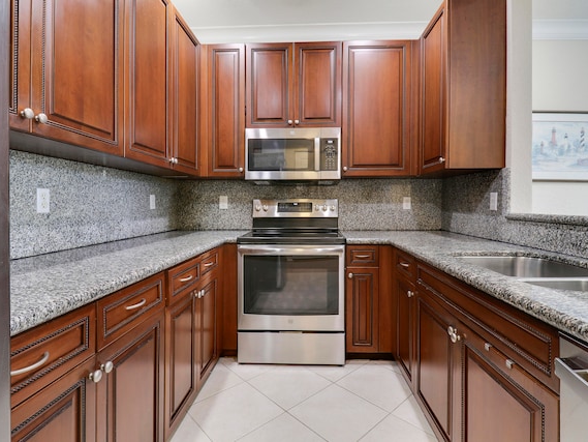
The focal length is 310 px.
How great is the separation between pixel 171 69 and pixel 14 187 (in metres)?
1.11

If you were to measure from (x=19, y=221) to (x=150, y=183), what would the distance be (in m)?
1.09

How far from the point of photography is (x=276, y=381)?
6.59 ft

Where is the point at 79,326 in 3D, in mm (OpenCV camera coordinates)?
(-573, 281, 830)

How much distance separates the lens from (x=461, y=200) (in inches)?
92.4

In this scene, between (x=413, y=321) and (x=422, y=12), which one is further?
(x=422, y=12)

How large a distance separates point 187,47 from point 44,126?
148cm

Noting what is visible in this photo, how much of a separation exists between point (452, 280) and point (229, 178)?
1860mm

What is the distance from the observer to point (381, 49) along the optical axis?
2380 millimetres

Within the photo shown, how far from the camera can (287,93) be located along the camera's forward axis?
241 centimetres

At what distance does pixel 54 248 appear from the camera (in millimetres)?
1422

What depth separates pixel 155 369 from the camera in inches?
49.4

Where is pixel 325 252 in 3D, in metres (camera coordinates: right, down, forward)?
(0.21, 0.21, 2.14)

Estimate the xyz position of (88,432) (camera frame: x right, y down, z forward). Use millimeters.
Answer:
(-562, 576, 852)

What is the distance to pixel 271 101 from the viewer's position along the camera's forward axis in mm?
2419

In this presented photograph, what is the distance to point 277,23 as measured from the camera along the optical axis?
2681 mm

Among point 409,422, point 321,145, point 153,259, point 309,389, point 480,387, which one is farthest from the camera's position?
point 321,145

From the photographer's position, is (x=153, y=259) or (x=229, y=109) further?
(x=229, y=109)

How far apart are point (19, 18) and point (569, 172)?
12.0ft

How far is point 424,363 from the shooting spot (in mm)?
1599

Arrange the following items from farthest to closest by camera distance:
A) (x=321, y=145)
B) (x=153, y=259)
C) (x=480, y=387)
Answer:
(x=321, y=145), (x=153, y=259), (x=480, y=387)

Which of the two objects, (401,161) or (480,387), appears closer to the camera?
(480,387)

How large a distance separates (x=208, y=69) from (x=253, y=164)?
0.81 meters
